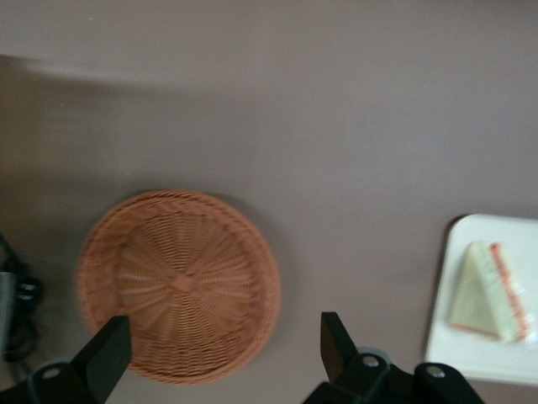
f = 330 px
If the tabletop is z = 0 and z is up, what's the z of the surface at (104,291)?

1.0 inches

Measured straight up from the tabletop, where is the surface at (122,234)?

0.8 inches

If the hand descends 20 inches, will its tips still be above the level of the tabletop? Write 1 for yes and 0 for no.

0

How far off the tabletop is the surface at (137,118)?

0.0 inches

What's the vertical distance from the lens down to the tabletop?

19.4 inches

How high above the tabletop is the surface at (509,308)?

1.0 inches

